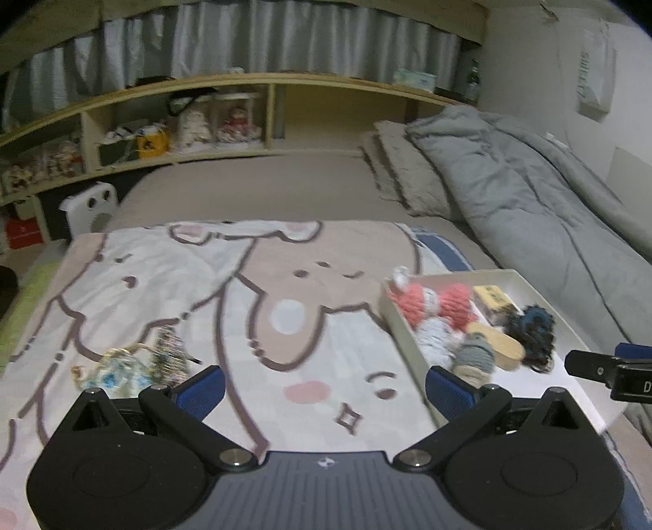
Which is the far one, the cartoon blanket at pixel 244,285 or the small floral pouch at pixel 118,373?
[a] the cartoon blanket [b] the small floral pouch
[a]
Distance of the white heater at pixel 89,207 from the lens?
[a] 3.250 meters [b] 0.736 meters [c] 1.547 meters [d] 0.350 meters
[b]
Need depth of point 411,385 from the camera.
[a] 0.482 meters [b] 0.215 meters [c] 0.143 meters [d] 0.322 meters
[d]
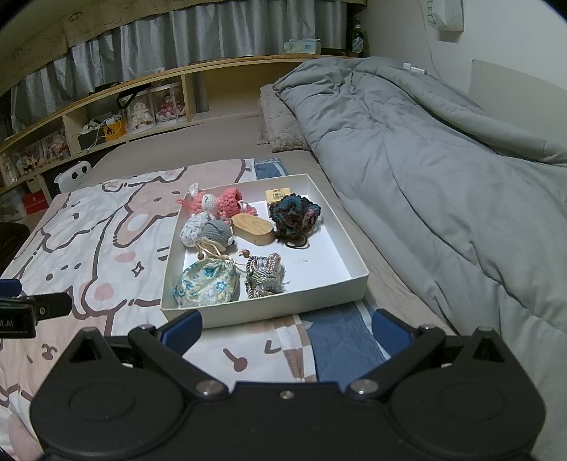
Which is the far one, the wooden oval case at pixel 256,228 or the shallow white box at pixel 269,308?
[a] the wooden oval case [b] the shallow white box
[a]
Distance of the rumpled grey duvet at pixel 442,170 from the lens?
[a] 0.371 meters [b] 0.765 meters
[a]
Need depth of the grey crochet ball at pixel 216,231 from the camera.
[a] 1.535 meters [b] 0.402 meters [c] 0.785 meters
[b]
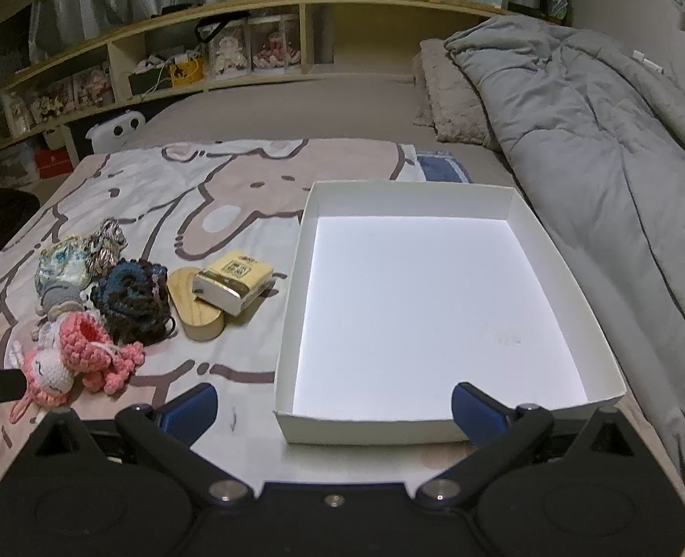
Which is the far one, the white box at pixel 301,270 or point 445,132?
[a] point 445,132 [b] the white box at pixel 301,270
[a]
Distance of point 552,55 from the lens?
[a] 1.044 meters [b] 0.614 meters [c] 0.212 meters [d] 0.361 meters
[b]
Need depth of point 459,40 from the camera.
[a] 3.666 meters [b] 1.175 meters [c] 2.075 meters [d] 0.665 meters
[d]
